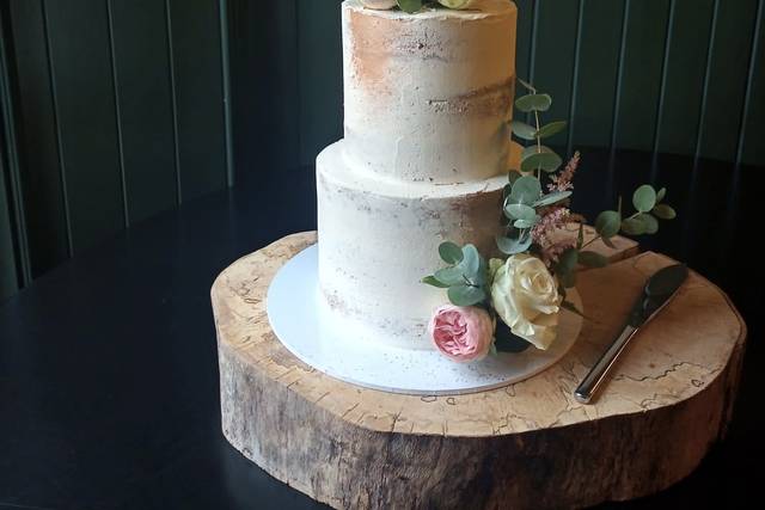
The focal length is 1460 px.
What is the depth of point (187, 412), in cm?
145.2
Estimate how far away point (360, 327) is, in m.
1.45
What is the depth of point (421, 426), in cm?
130.0
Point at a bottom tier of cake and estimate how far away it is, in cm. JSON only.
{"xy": [393, 244], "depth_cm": 138.9}
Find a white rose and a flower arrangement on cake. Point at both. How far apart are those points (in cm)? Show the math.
White rose: at (527, 299), depth ≈ 133.1 cm
Flower arrangement on cake: at (530, 252), depth ≈ 139.0 cm
Offset in the image plane ≈ 4.3 cm
Depth offset = 139.0 − 133.1 = 5.9 cm
Distance = √(offset in the image plane² + depth offset²) = √(4.3² + 5.9²) = 7.3 cm
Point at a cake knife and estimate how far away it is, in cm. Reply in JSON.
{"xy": [635, 324], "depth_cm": 147.1}
